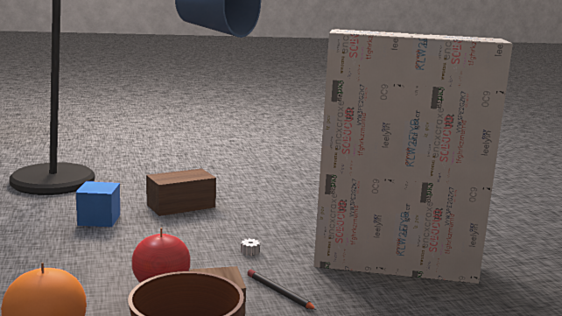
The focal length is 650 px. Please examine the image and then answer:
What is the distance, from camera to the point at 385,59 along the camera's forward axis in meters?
0.721

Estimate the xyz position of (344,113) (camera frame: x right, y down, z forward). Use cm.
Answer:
(7.3, -5.1, 74.3)

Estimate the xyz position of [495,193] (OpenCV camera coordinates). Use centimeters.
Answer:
(37.3, 6.1, 112.5)

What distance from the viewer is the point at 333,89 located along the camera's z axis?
73.8cm

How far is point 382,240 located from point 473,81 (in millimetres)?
213

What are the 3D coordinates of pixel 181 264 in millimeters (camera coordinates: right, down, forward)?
(-108, 116, 703)

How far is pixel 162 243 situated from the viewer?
0.702 meters

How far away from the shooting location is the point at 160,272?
0.692 m

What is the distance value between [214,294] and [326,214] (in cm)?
25.2

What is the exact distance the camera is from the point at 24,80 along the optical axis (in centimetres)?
199.7

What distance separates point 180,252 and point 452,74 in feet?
1.172

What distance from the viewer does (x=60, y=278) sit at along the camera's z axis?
0.594 metres

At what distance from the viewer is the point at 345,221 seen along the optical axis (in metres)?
0.777

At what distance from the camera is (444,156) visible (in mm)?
741

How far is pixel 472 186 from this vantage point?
74.6 cm

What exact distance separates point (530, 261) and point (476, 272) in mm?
120

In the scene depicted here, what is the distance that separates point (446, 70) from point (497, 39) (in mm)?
77
